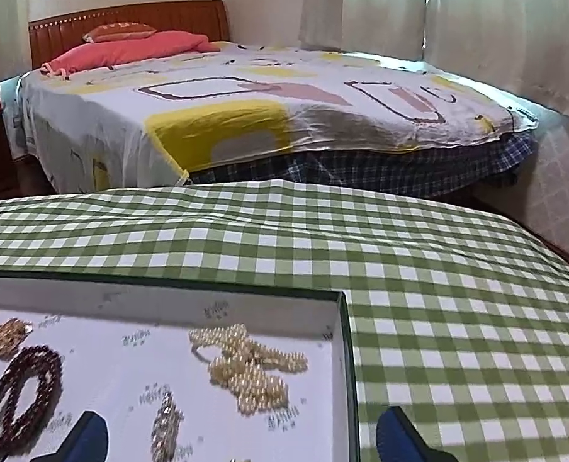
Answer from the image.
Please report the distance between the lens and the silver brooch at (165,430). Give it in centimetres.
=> ~17.0 cm
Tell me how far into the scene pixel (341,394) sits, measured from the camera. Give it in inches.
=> ~7.0 in
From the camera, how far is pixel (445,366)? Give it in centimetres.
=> ~22.5 cm
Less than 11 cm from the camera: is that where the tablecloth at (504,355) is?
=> No
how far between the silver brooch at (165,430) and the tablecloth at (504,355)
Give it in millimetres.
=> ~232 mm
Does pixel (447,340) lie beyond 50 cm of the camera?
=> No
